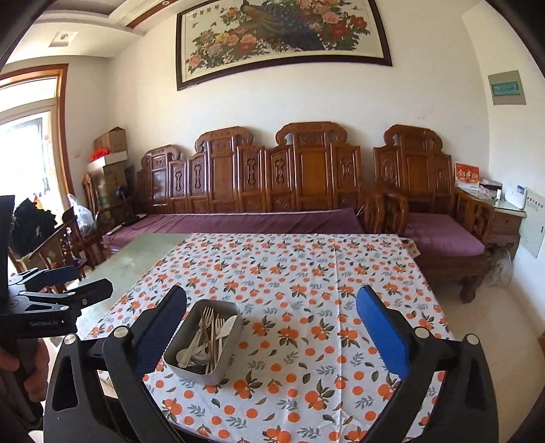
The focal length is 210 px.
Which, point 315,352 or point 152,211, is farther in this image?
point 152,211

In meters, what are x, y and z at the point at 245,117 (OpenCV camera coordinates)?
(-0.207, -0.886, 1.473)

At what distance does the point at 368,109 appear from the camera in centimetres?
124.1

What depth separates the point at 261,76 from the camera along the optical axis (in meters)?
1.311

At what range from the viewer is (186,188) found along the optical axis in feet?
5.641

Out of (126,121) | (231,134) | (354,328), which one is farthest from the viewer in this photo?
(126,121)

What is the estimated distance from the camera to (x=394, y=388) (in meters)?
0.259

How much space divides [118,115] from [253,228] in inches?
84.87

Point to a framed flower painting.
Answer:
(282, 37)

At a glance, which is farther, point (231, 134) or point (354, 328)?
point (231, 134)

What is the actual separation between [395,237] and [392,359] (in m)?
0.867

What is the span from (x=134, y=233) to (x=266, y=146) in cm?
124.8

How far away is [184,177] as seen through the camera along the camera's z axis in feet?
5.590

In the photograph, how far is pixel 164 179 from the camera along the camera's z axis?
176.4cm

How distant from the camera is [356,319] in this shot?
0.448 metres

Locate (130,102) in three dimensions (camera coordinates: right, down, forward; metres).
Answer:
(-1.534, -1.389, 1.582)

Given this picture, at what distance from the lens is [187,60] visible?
130.5cm

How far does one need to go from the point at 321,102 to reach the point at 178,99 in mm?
1251
